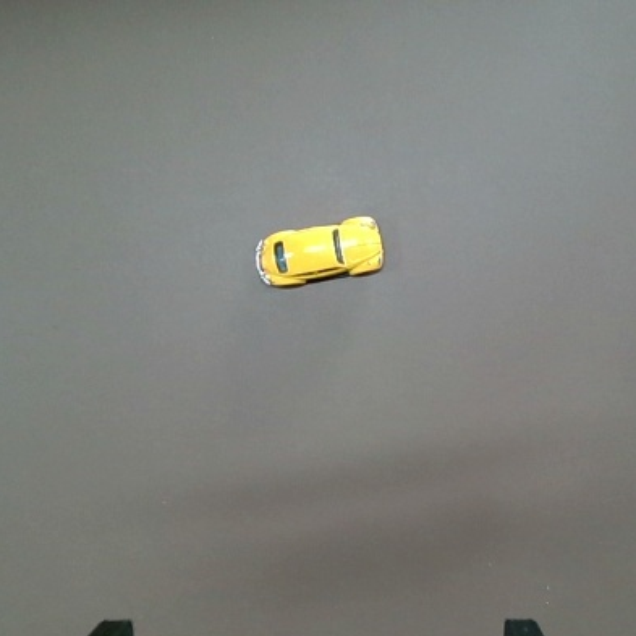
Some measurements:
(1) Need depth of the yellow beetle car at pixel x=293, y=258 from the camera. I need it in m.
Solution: ~0.527 m
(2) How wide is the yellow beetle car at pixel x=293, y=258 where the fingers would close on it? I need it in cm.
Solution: ~4.4 cm
